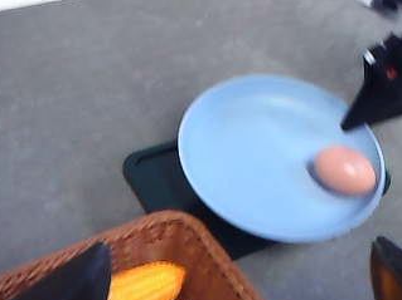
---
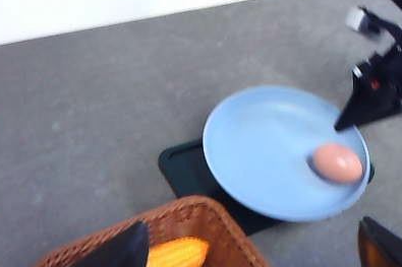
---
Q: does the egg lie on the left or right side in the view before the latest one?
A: Right
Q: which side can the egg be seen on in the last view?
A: Right
